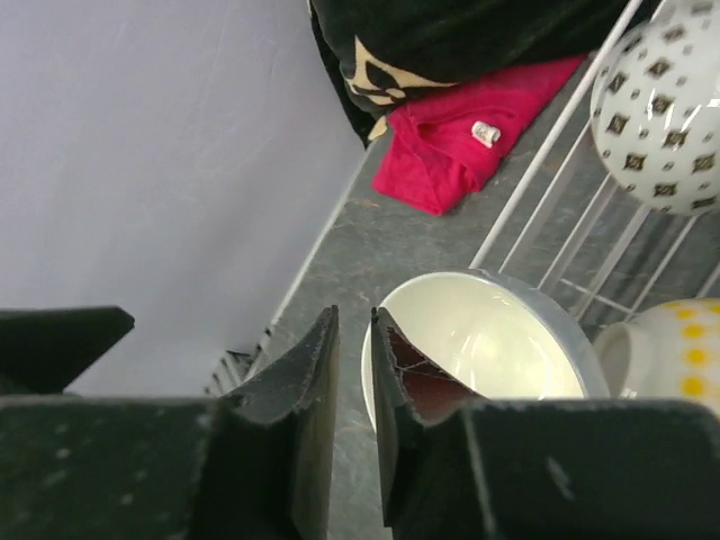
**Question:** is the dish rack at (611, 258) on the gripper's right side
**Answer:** Yes.

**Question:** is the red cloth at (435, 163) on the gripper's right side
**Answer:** Yes.

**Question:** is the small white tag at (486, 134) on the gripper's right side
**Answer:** Yes.

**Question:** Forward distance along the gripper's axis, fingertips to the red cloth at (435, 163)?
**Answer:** 29.8 cm in the pointing direction.

